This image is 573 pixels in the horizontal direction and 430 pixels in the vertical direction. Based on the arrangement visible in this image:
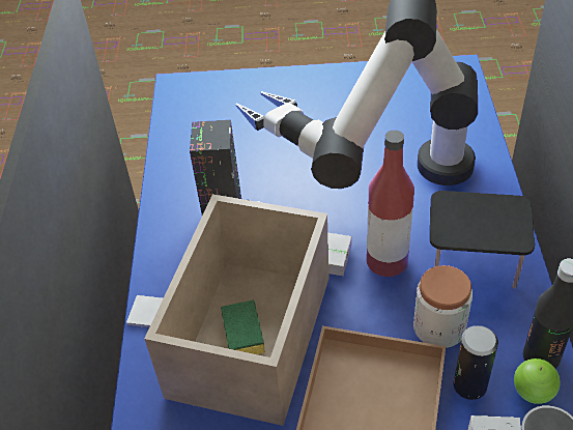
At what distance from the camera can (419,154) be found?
1.59m

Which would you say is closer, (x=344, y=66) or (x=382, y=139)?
(x=382, y=139)

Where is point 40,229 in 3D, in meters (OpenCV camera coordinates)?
(-0.422, 0.025, 1.383)

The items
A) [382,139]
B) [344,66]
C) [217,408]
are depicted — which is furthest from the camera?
[344,66]

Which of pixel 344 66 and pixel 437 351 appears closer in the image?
pixel 437 351

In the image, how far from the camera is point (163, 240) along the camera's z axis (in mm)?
1520

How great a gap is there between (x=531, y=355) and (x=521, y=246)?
0.18 metres

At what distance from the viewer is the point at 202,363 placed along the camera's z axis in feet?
3.84

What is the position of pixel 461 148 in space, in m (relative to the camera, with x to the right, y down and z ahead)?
(0.339, -0.128, 1.545)

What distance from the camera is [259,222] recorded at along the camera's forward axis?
135.7 centimetres

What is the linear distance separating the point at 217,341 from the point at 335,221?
1.117ft

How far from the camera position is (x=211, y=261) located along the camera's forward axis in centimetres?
137.4

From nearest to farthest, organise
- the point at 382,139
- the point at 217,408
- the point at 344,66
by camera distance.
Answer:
the point at 217,408, the point at 382,139, the point at 344,66

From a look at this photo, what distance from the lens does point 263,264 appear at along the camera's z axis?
1.44m

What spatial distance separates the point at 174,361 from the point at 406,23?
663 millimetres

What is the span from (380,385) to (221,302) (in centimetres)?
32.0

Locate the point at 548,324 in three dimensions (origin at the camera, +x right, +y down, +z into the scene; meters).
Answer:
(0.393, 0.165, 1.196)

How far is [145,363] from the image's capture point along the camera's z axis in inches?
52.60

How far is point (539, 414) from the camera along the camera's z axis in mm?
1153

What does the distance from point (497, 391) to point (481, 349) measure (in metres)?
0.14

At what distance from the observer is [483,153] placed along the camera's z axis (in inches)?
64.36

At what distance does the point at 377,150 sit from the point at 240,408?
65.5cm
